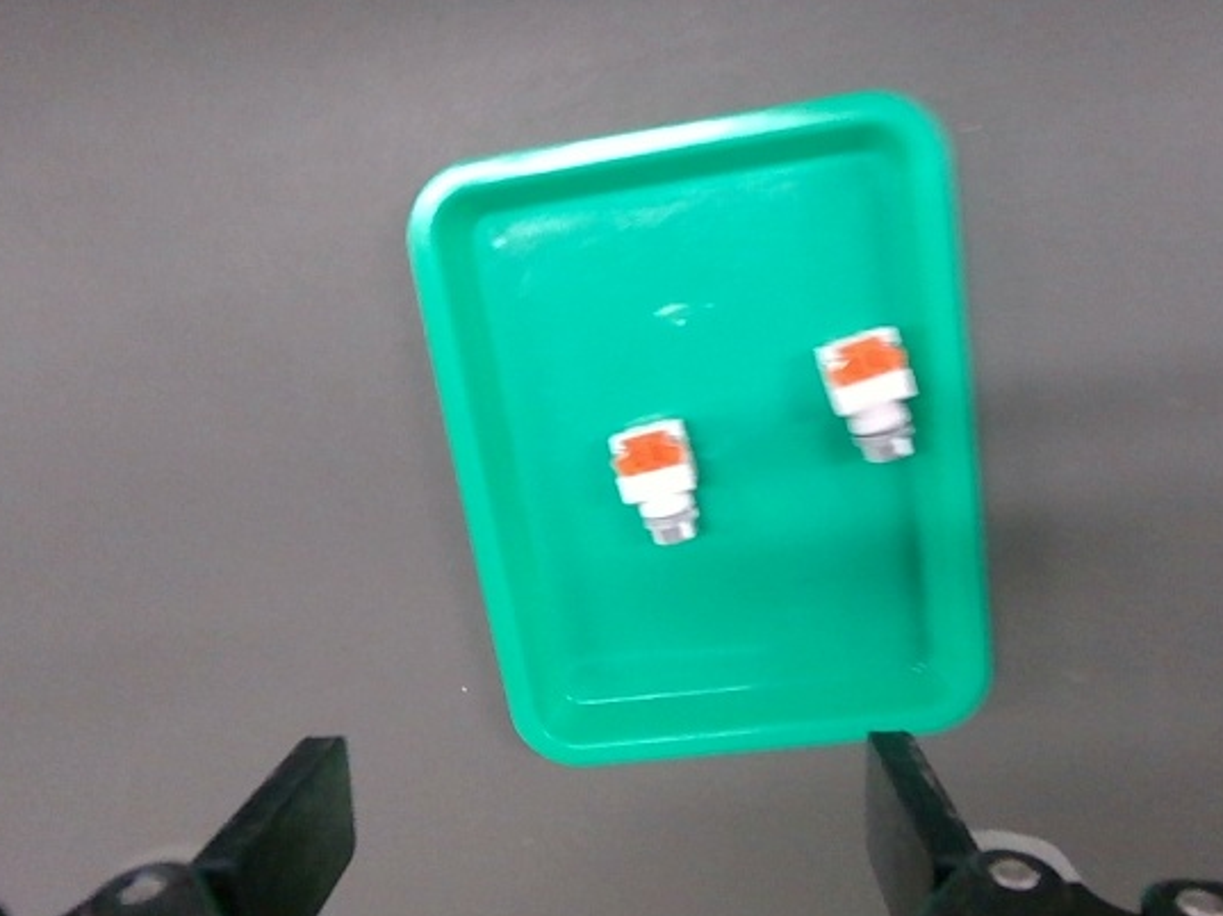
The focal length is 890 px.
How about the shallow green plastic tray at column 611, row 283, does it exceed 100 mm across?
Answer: Yes.
